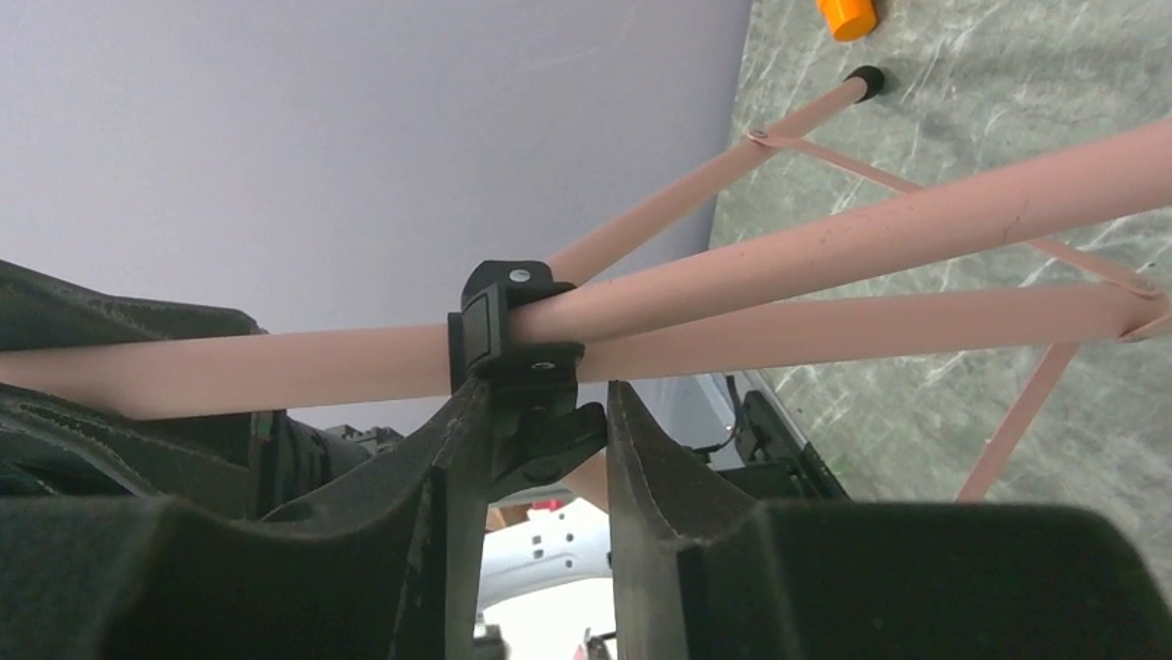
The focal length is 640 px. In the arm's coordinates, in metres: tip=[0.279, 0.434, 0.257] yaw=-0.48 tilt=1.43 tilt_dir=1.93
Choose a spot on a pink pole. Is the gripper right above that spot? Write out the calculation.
Pink pole: pixel (1090, 184)
Going straight down, the gripper lands at: (551, 386)
Gap right in the image ≈ 0.053 m
Gap up in the image ≈ 0.045 m
Image right, in the arm's axes = (cos(yaw), sin(yaw)) = (cos(-0.48), sin(-0.48)) = (0.887, -0.462)
Image up, in the arm's axes = (-sin(yaw), cos(yaw)) = (0.462, 0.887)
Move = gap right × image right + gap up × image up = 0.053 × (0.887, -0.462) + 0.045 × (0.462, 0.887) = (0.068, 0.015) m
New position = tip + move = (0.279, 0.434) + (0.068, 0.015) = (0.347, 0.449) m
Length of the move = √(0.068² + 0.015²) = 0.070 m
Lined up (within 0.02 m)? 0.070 ≥ 0.02, so no
